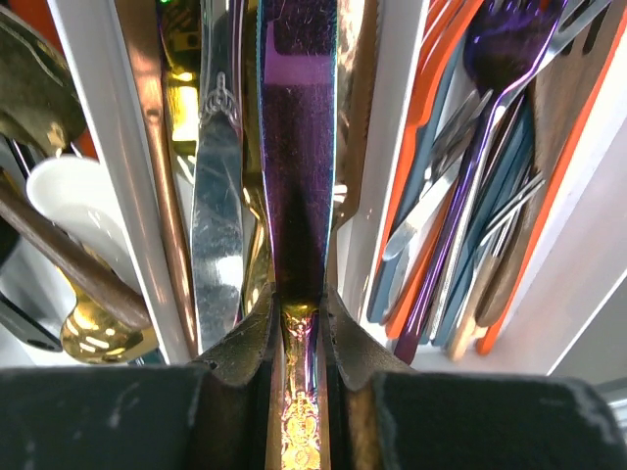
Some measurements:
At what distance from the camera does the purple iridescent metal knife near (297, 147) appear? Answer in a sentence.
Along the camera's viewing axis, the purple iridescent metal knife near (297, 147) is 88 millimetres out.
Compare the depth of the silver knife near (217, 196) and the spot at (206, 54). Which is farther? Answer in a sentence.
Between the silver knife near (217, 196) and the spot at (206, 54), the more distant from the lens is the silver knife near (217, 196).
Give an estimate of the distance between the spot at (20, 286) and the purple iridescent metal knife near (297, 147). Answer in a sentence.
Taking depth into account, the spot at (20, 286) and the purple iridescent metal knife near (297, 147) are 142 millimetres apart.
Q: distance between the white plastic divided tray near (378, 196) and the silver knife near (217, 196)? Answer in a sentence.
Measured in 3D, the distance from the white plastic divided tray near (378, 196) to the silver knife near (217, 196) is 56 millimetres.
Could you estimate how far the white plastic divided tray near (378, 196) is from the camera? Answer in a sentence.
Relative to the camera, the white plastic divided tray near (378, 196) sits at a depth of 128 millimetres.
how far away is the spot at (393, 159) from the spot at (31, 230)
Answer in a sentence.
The spot at (31, 230) and the spot at (393, 159) are 112 millimetres apart.
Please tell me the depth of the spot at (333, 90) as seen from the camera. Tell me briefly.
The spot at (333, 90) is at a depth of 81 millimetres.
